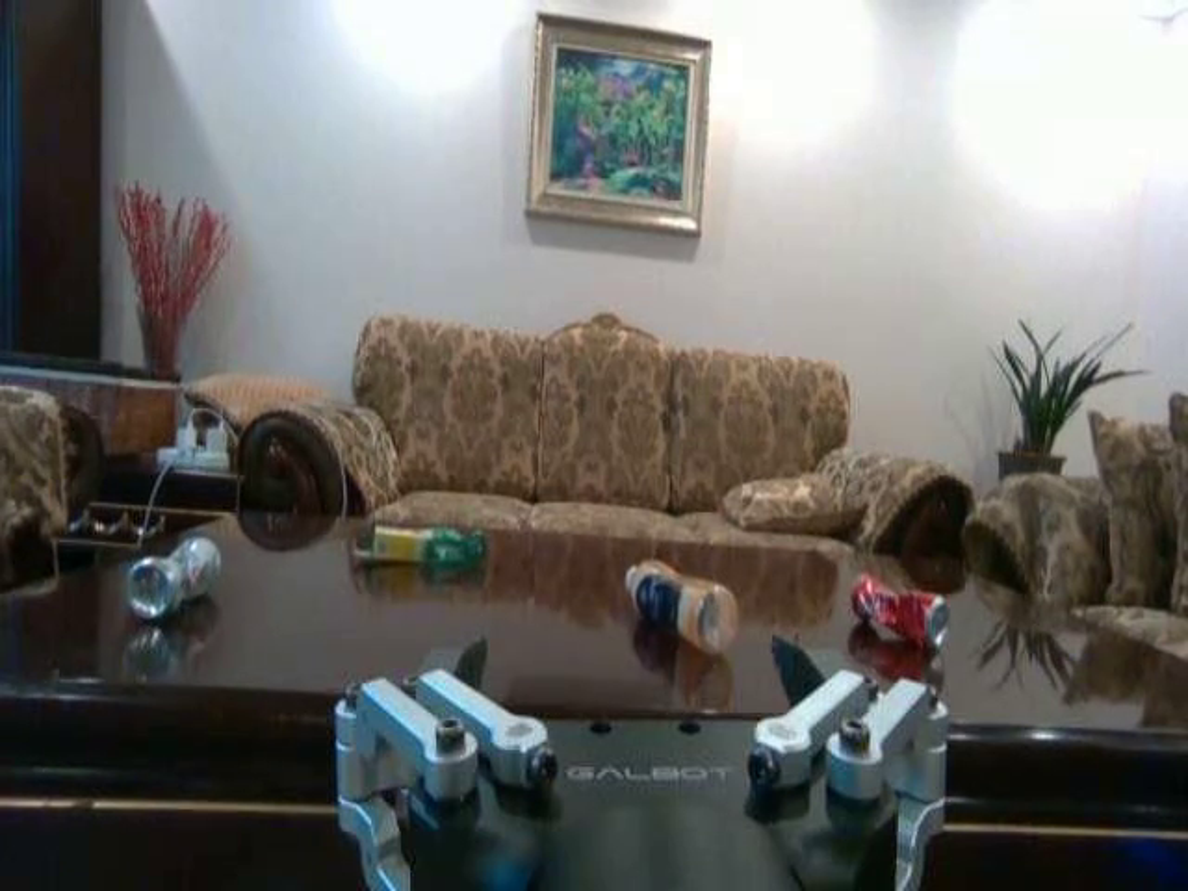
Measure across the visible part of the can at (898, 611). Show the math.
Actual size ≈ 14.0 cm
Endpoints: (852, 598), (946, 625)
Size in pixels = √((946 − 852)² + (625 − 598)²) = 98 px
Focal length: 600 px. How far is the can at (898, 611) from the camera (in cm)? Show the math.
Distance from the camera = focal length × actual size / size in pixels = 600 × 14.0 / 98 = 85.7 cm
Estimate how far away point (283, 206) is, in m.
2.645
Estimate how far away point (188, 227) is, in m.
2.574
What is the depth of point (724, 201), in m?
2.791
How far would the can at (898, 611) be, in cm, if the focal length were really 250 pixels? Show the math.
Distance from the camera = focal length × actual size / size in pixels = 250 × 14.0 / 98 = 35.7 cm
